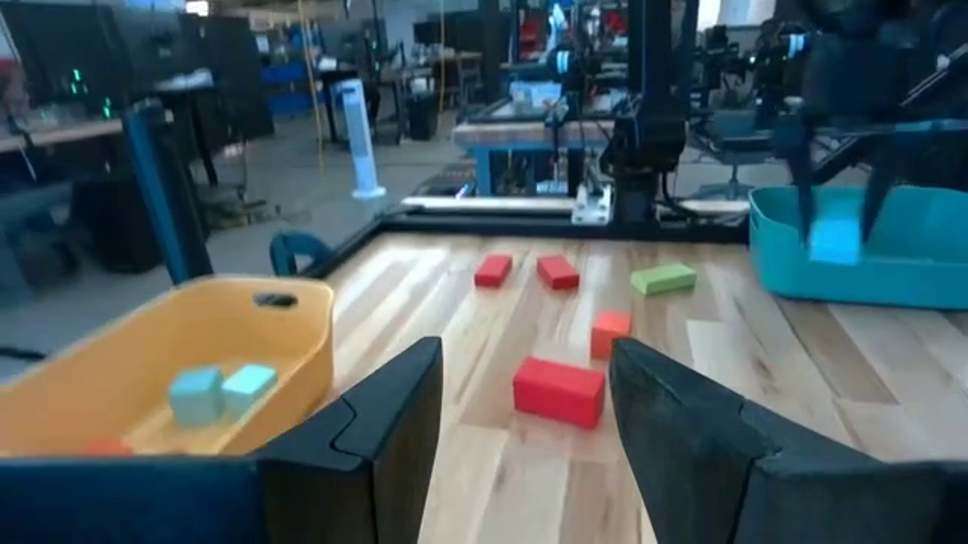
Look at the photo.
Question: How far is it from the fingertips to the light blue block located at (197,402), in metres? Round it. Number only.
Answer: 0.34

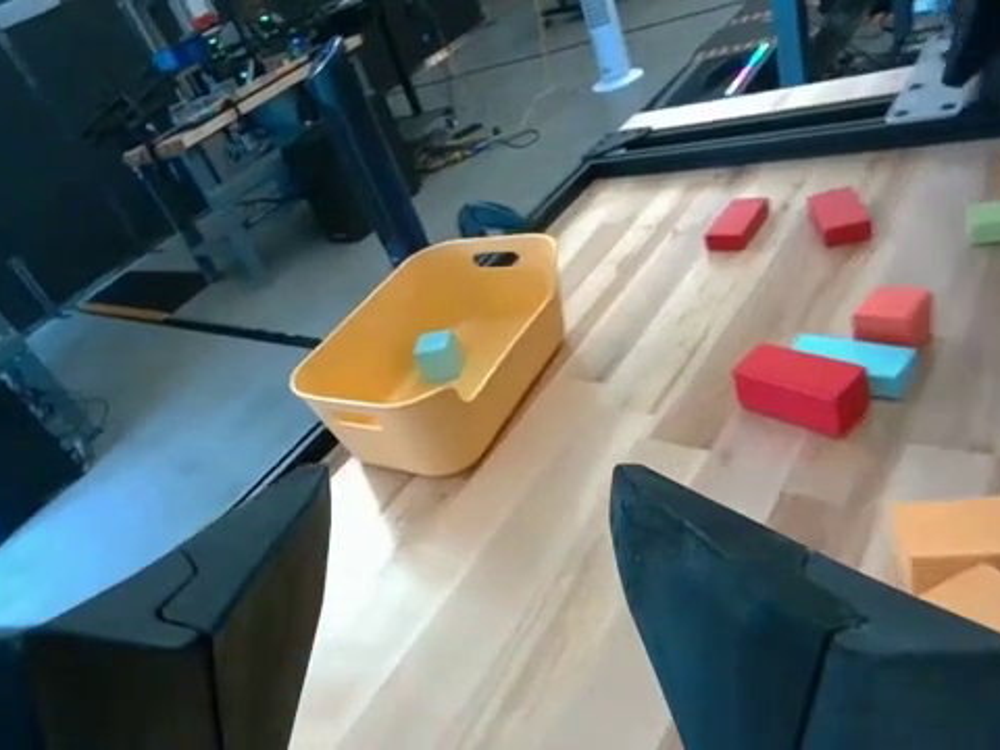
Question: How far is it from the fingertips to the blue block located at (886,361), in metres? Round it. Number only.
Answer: 0.35

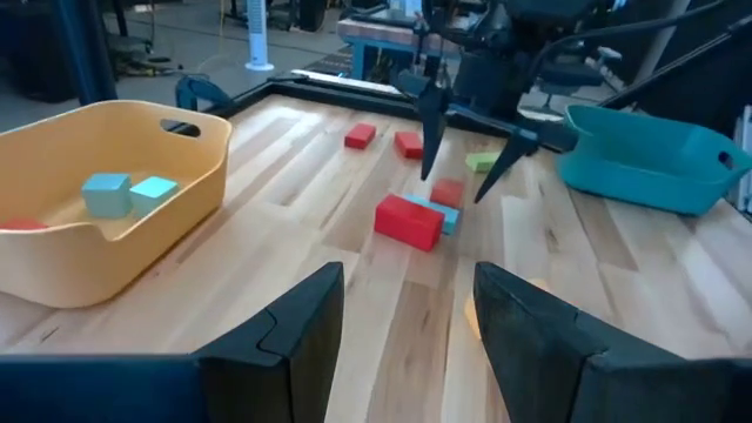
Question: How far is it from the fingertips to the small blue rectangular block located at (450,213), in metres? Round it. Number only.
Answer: 0.29

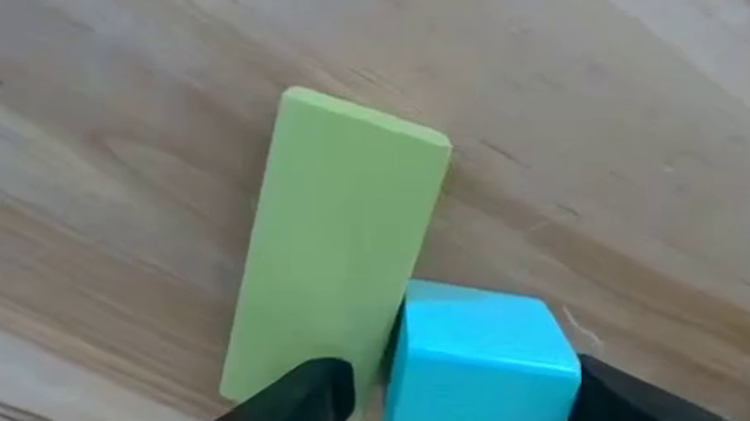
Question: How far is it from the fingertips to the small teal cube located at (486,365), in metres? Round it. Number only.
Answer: 0.02

